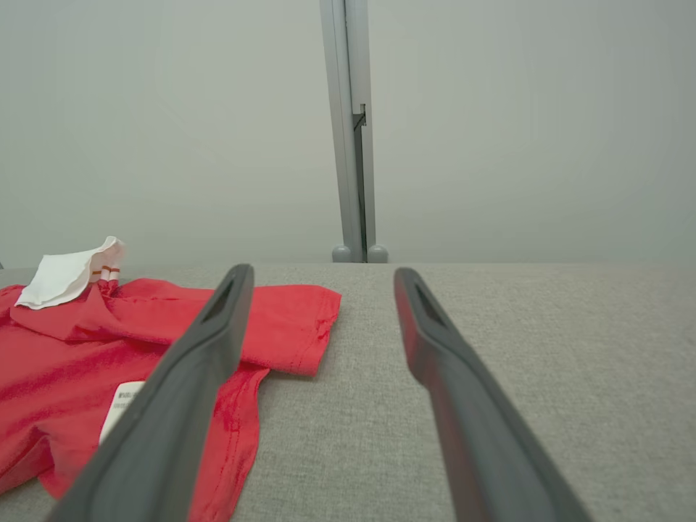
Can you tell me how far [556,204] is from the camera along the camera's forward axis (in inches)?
23.74

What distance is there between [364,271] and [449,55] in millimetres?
364

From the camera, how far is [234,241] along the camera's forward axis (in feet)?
2.397

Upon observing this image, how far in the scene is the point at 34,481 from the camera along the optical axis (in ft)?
0.618

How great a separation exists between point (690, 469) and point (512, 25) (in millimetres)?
540

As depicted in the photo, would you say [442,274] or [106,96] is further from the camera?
[106,96]

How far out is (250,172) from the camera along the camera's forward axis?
25.75 inches

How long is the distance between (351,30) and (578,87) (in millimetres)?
343

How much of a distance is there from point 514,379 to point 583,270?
0.649 feet

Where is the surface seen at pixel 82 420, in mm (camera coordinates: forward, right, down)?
(203, -162, 97)

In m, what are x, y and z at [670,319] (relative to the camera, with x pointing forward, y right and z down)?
(0.284, 0.255, 0.046)

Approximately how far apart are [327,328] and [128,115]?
2.061ft

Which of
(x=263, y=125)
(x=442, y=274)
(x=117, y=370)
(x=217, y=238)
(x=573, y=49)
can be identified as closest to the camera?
(x=117, y=370)

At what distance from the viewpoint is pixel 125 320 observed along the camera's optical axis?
0.288 m

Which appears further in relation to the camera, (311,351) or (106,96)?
(106,96)

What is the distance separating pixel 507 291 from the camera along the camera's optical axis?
336mm

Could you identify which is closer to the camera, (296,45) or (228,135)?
(296,45)

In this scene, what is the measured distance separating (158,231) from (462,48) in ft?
2.213

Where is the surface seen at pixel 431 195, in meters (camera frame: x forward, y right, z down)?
(0.628, 0.144, -0.116)

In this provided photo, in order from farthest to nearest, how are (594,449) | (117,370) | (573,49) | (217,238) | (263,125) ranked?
(217,238) > (263,125) > (573,49) > (117,370) > (594,449)

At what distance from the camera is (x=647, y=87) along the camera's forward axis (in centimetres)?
50.3

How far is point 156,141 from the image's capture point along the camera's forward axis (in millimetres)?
651

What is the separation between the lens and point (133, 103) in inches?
24.47
